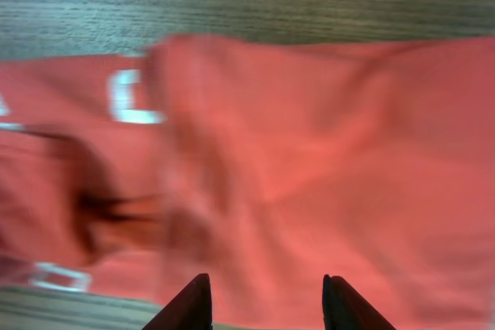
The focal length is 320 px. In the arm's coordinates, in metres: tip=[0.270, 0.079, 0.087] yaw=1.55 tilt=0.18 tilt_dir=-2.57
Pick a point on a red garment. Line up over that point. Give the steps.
Red garment: pixel (332, 161)
Going straight down, the gripper lands at: (291, 187)
Gap right in the image: about 0.023 m
Gap up in the image: about 0.017 m
Image right, in the arm's axes = (cos(yaw), sin(yaw)) = (cos(1.55), sin(1.55)) = (0.021, 1.000)
Image up, in the arm's axes = (-sin(yaw), cos(yaw)) = (-1.000, 0.021)
Move = gap right * image right + gap up * image up = 0.023 * (0.021, 1.000) + 0.017 * (-1.000, 0.021) = (-0.017, 0.023) m
Goal = tip + move = (0.270, 0.079) + (-0.017, 0.023) = (0.253, 0.102) m
Length of the move = sqrt((-0.017)^2 + 0.023^2) = 0.029 m
Already lined up (within 0.02 m)? 0.029 >= 0.02, so no
